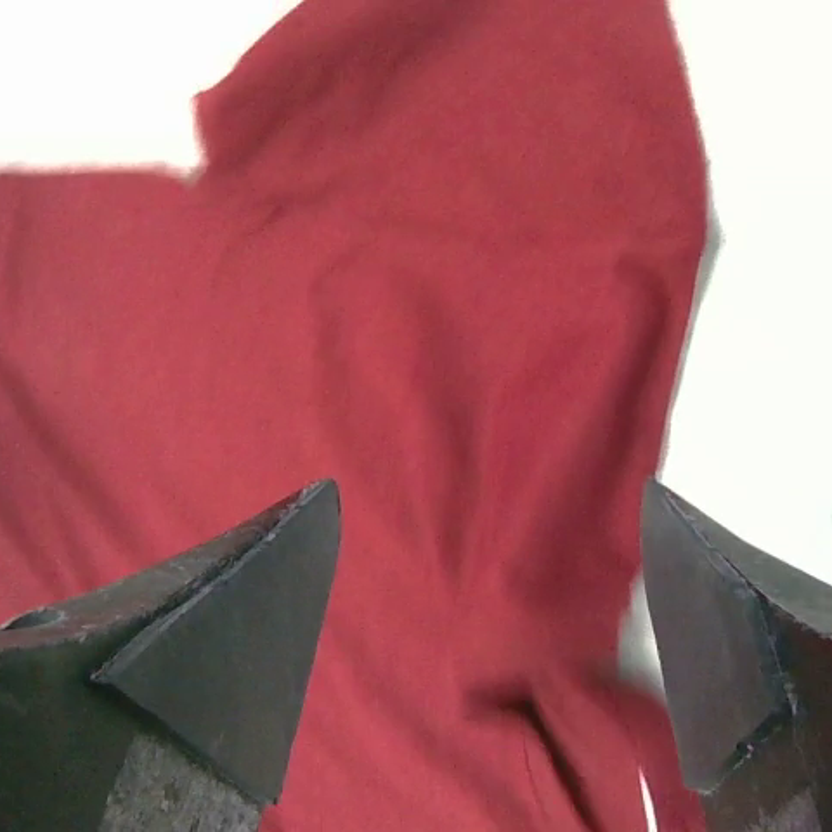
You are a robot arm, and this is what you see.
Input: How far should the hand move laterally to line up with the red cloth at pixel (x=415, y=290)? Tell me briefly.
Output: For the red cloth: 1.4 inches to the left.
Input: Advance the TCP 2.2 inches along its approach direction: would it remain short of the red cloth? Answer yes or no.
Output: Yes.
